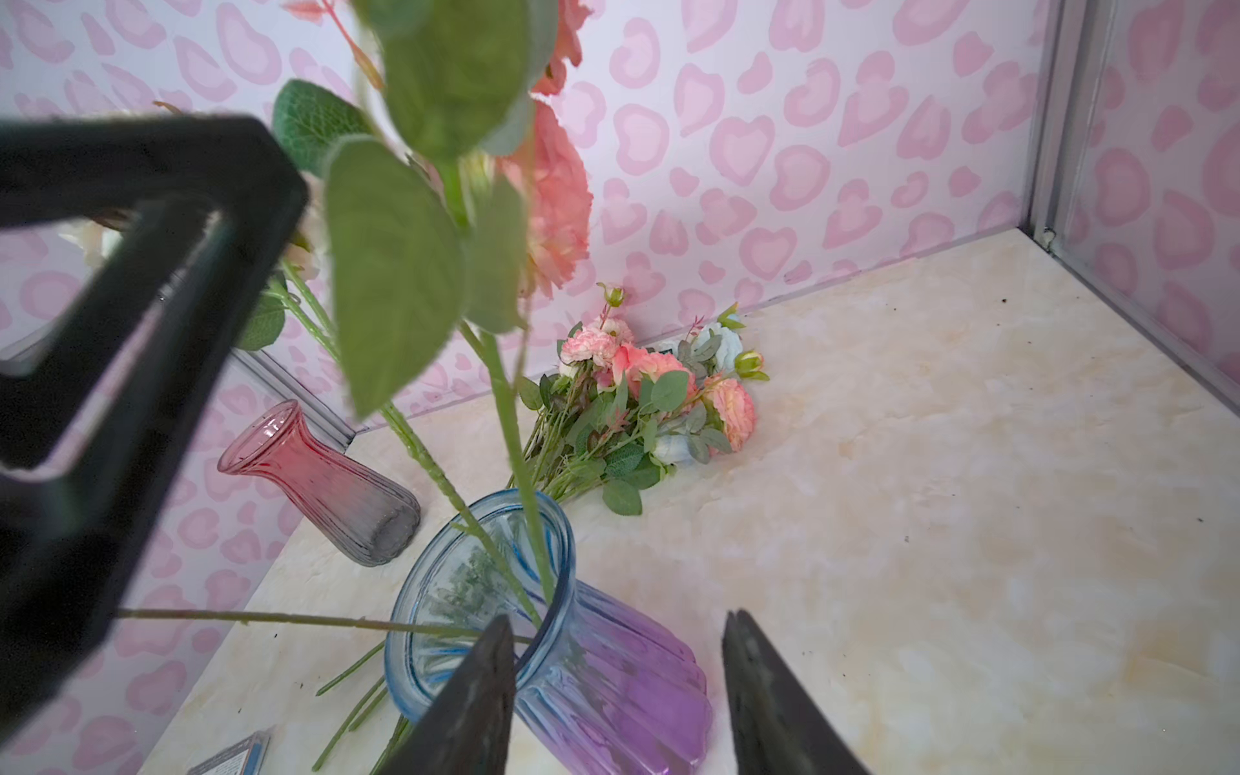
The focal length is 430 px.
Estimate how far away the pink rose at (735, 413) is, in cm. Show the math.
Real size: about 5.9 cm
Edge pixels: (719, 381), (748, 437)
Size in the image = sqrt((748 - 719)^2 + (437 - 381)^2) = 63 px
Depth = focal length * real size / size in the image = 430 * 5.9 / 63 = 40.3 cm
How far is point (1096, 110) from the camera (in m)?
0.421
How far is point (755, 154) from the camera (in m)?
0.511
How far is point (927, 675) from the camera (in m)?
0.280
